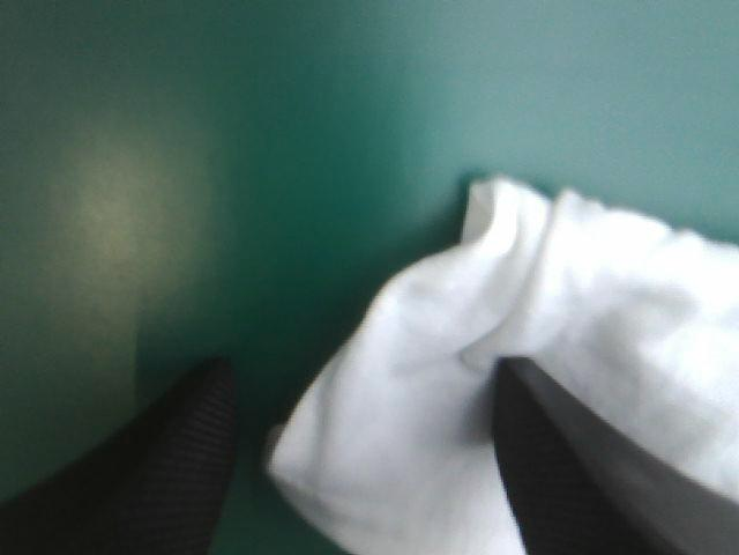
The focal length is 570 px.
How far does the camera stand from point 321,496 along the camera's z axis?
114 mm

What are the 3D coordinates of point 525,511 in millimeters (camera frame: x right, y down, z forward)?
(29, 46, 102)

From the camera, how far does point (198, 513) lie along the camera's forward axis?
9.7cm

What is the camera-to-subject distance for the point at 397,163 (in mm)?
113

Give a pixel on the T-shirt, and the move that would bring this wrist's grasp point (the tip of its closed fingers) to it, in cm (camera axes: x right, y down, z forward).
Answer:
[599, 288], offset (4.6, -2.4, -0.4)

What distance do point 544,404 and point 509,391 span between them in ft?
0.045

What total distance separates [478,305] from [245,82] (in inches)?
2.48

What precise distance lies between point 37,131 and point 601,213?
0.363 feet

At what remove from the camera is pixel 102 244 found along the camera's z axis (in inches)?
4.56

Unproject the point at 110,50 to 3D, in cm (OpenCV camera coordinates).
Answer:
(-4.8, -3.7, 10.8)

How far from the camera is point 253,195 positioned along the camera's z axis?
11.4 cm

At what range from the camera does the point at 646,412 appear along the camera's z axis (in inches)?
4.72

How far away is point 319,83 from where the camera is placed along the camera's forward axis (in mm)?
110

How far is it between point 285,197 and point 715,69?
86mm

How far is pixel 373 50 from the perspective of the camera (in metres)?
0.109
